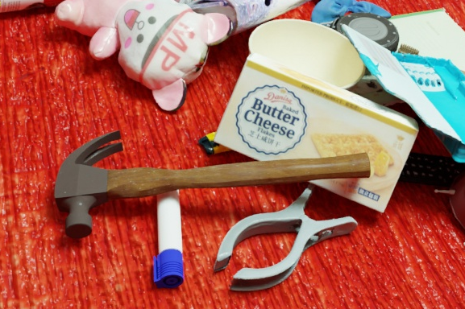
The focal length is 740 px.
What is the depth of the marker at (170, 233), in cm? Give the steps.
Edges: (168, 192), (168, 287)
Actual size across the view ~ 9.8 cm
Apparent size = 287 - 192 = 95 px
Distance = focal length * actual size / apparent size = 740 * 9.8 / 95 = 76.3 cm
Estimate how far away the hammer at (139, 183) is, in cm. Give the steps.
Edges: (65, 223), (370, 159)
Actual size across the view ~ 32.5 cm
Apparent size = sqrt((370 - 65)**2 + (223 - 159)**2) = 312 px
Distance = focal length * actual size / apparent size = 740 * 32.5 / 312 = 77.1 cm
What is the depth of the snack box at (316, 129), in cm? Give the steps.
Edges: (231, 94), (403, 167)
Actual size across the view ~ 21.2 cm
Apparent size = sqrt((403 - 231)**2 + (167 - 94)**2) = 187 px
Distance = focal length * actual size / apparent size = 740 * 21.2 / 187 = 83.9 cm
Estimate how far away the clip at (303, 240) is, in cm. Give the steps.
Edges: (243, 291), (347, 216)
Actual size across the view ~ 13.4 cm
Apparent size = sqrt((347 - 243)**2 + (291 - 216)**2) = 128 px
Distance = focal length * actual size / apparent size = 740 * 13.4 / 128 = 77.5 cm
